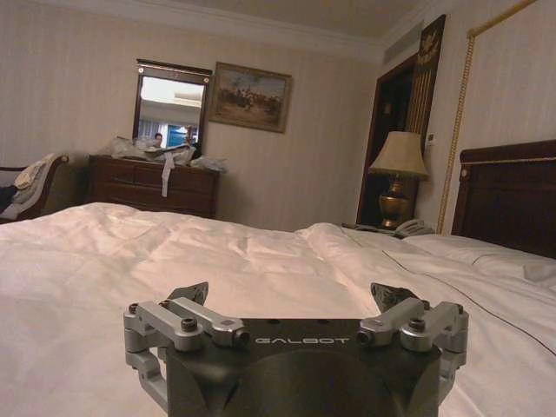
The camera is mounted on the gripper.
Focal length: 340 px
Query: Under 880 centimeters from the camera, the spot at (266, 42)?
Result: Yes
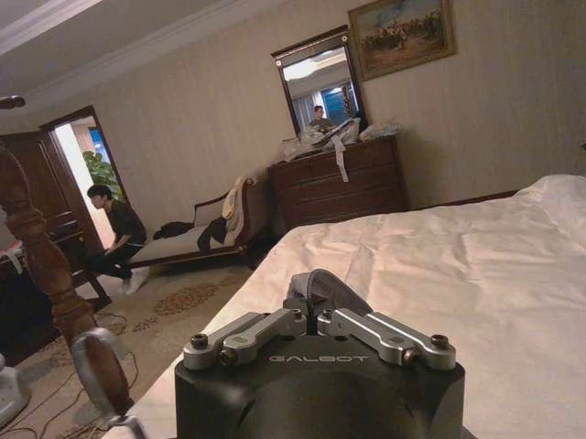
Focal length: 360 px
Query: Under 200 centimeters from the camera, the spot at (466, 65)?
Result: No
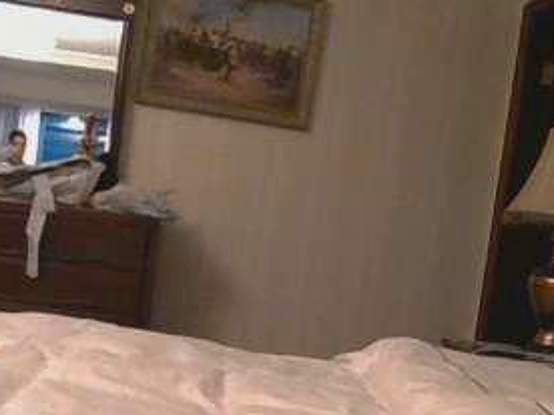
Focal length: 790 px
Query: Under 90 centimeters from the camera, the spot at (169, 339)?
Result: No
